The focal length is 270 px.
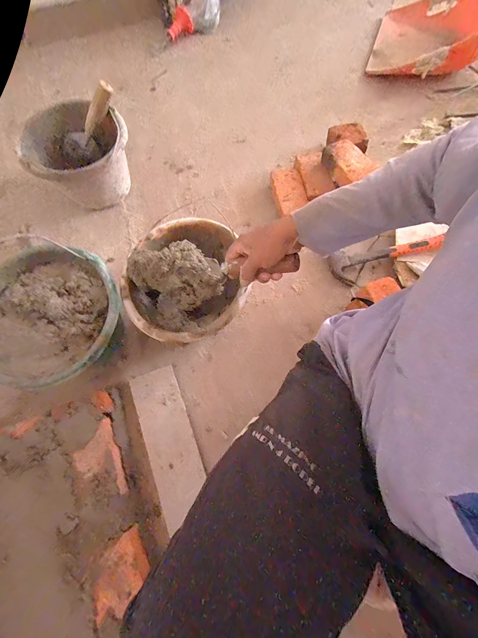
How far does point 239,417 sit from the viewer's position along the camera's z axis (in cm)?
58.9

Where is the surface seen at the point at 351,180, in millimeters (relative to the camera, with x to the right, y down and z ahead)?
(284, -351, 676)

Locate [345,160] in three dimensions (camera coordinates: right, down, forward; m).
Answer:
(0.274, -0.406, 0.685)

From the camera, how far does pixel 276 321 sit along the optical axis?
2.185 ft

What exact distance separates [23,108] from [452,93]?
1368 mm

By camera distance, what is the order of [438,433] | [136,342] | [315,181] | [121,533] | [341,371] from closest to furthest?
1. [438,433]
2. [341,371]
3. [121,533]
4. [136,342]
5. [315,181]

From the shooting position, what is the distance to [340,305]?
2.182 feet

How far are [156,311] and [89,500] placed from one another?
36.2 centimetres

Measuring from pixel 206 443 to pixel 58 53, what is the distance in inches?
47.98

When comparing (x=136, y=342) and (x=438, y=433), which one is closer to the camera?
(x=438, y=433)

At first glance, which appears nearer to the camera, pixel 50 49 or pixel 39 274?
pixel 39 274

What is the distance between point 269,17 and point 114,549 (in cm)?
161.7

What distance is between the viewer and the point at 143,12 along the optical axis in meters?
0.874

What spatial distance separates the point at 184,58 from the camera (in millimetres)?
937

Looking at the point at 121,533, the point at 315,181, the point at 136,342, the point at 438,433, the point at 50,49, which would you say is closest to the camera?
the point at 438,433

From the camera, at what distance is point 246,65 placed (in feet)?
3.136

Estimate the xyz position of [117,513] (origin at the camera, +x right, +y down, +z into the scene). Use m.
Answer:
(-0.223, 0.357, 0.491)

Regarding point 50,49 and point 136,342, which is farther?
point 50,49

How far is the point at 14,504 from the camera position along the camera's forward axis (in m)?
0.473

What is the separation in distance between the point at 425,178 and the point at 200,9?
115.3 cm

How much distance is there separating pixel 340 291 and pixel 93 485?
2.193ft

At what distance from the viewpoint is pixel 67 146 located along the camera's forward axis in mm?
703

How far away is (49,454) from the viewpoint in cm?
50.4
